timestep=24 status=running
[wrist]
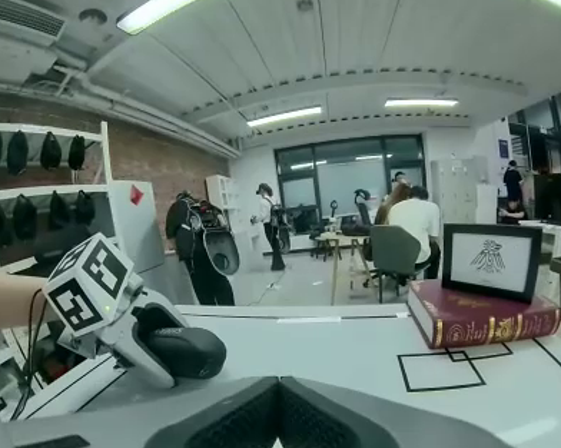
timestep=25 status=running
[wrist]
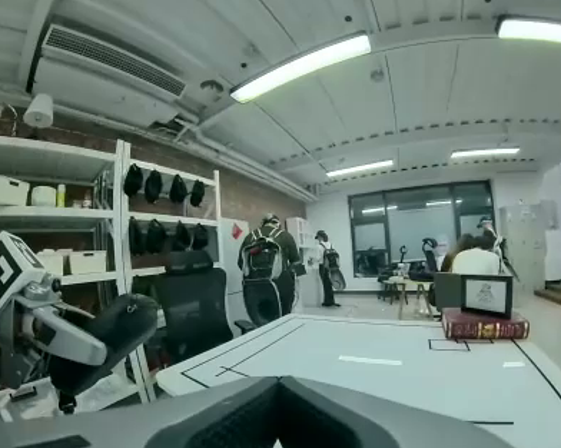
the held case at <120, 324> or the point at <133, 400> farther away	the point at <133, 400>
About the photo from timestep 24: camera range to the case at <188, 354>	0.22m
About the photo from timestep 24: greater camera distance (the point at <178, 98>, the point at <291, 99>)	the point at <291, 99>
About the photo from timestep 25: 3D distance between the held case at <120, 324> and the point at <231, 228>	2.31m
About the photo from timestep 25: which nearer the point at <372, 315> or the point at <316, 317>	the point at <316, 317>
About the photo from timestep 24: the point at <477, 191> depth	3.89m
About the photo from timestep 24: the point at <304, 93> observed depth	3.12m
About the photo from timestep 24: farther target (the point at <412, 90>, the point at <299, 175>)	the point at <299, 175>
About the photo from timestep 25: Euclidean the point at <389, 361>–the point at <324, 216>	5.22m
